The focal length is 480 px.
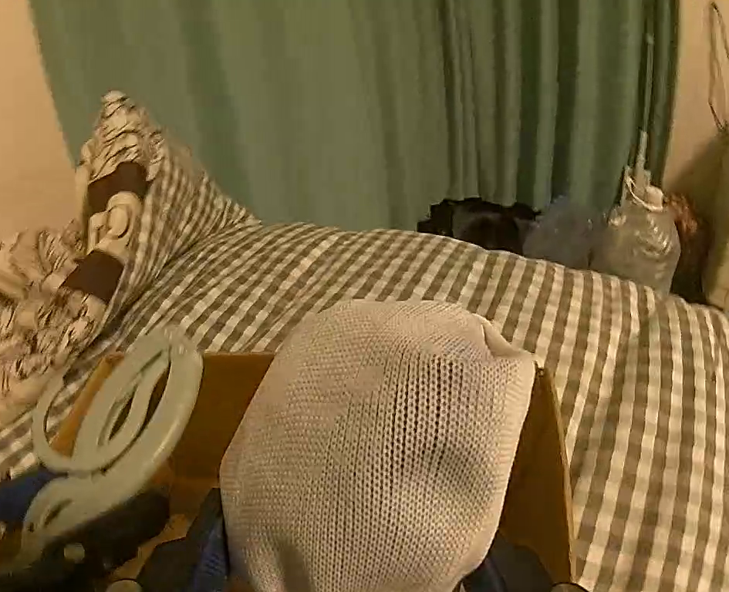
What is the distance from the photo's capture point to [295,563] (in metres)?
0.082

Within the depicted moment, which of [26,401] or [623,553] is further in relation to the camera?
[26,401]

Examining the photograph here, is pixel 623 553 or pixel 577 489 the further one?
pixel 577 489

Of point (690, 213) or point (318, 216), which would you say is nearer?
point (318, 216)

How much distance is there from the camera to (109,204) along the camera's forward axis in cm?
36.2

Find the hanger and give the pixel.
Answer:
(114,431)

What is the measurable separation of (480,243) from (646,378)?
1.571 meters

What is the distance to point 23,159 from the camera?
50.8 cm

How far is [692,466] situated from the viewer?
0.759ft

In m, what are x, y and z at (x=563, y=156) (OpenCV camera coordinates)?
(0.837, -0.621, 1.846)

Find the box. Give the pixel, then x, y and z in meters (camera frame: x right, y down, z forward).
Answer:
[546,477], at (0.070, 0.066, 0.161)

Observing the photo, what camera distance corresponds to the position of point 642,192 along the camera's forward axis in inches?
48.13

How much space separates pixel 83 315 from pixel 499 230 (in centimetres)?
176.3

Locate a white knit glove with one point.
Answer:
(377, 516)

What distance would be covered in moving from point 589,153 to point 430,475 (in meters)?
2.046

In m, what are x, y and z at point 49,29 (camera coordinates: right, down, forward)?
(-0.432, -0.408, 0.491)

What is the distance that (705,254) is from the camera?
1.409 m

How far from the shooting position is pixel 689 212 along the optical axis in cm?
139.7

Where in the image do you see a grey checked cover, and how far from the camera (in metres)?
[693,400], 0.267 metres

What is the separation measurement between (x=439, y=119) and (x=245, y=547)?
80.84 inches

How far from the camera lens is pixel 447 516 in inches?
3.18
